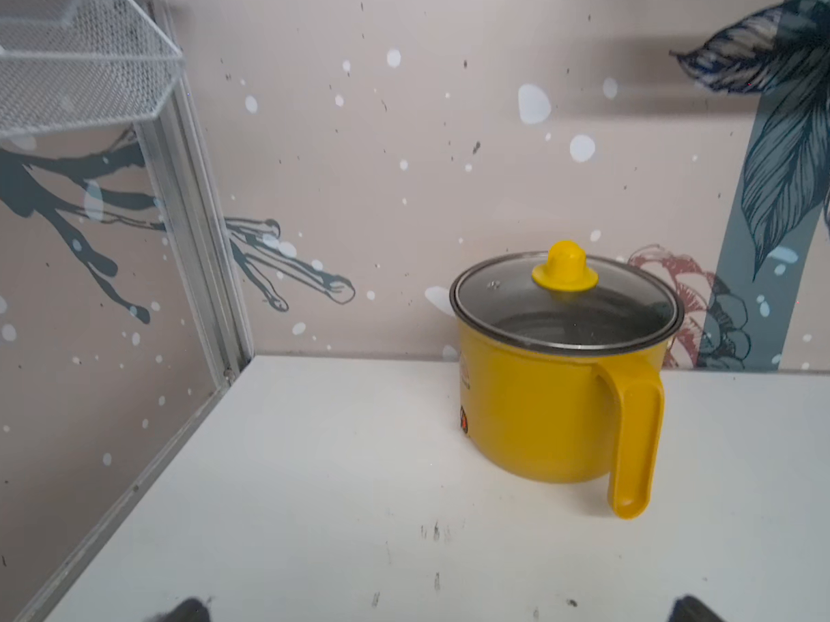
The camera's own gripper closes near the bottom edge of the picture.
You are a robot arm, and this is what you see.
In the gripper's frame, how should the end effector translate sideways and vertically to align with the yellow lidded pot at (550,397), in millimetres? right 77 mm / down 75 mm
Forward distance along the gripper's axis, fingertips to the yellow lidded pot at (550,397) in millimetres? 203 mm
